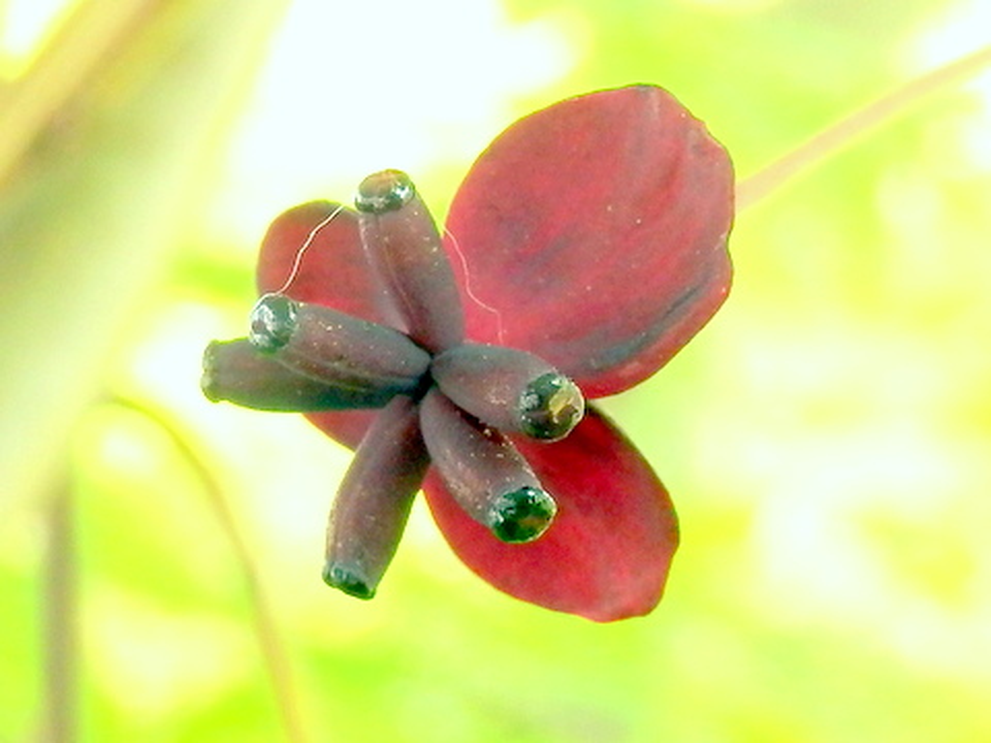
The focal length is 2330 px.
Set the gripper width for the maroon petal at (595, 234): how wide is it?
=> 0.5 inches
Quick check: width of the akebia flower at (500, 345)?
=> 1.0 inches
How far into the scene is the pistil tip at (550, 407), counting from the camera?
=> 3.7 inches
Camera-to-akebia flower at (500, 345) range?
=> 4.0 inches
